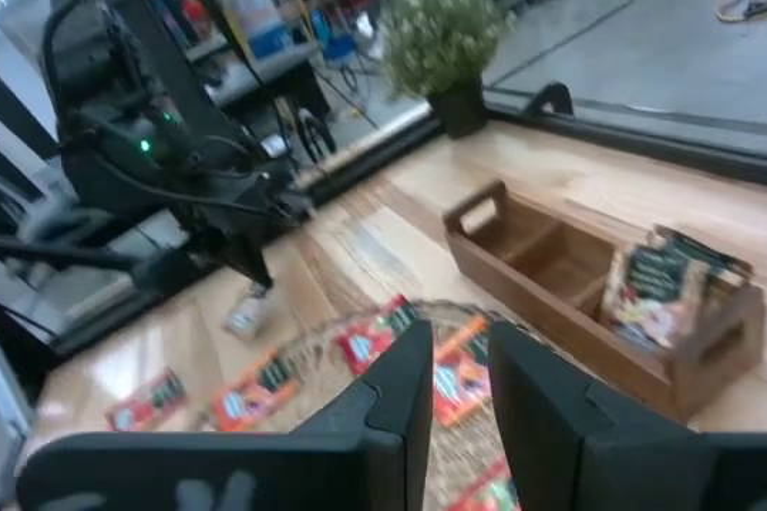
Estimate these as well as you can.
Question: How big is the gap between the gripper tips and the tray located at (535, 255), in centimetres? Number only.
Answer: 29.0

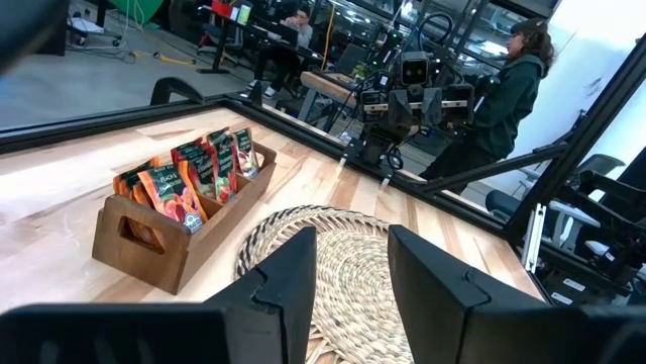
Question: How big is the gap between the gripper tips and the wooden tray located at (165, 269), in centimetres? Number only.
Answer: 21.1

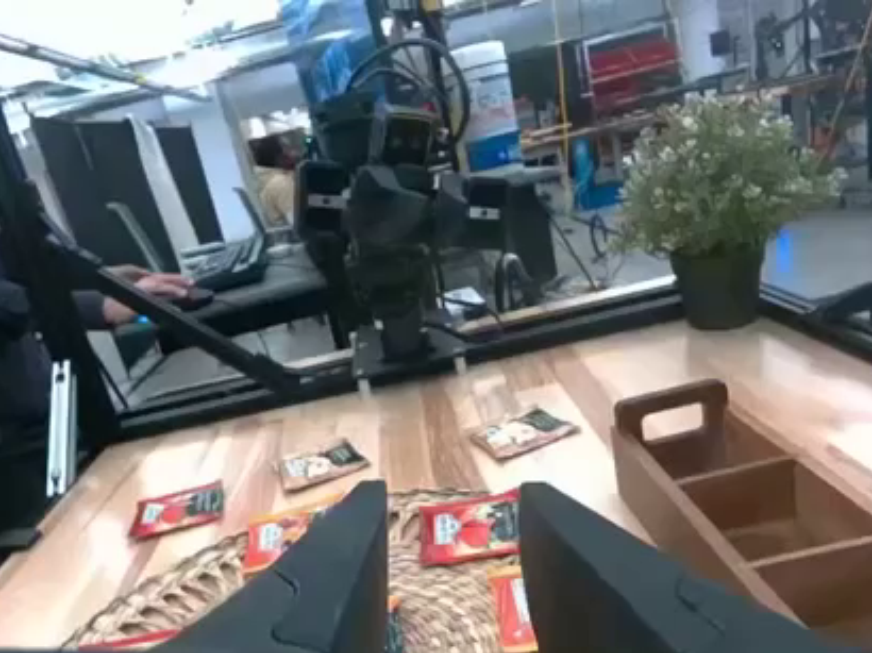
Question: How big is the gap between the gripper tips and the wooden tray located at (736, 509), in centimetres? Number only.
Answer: 32.6

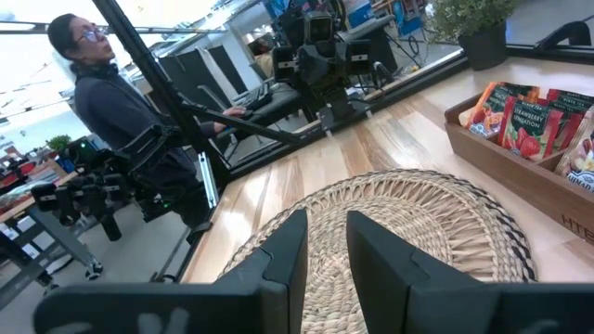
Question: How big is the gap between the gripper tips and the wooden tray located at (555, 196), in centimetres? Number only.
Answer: 24.2

